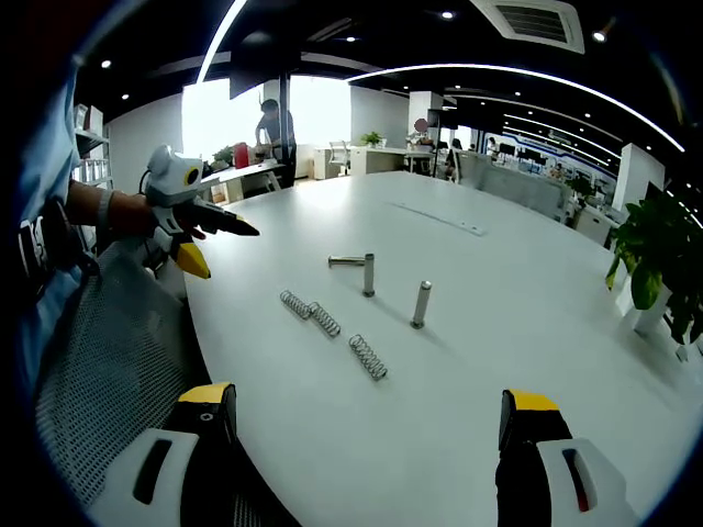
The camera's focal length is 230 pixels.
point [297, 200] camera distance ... 27.3 in
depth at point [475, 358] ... 8.8 in
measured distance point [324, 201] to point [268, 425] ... 24.6 in
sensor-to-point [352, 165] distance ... 148.4 in
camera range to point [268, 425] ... 6.3 in
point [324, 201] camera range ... 26.4 in
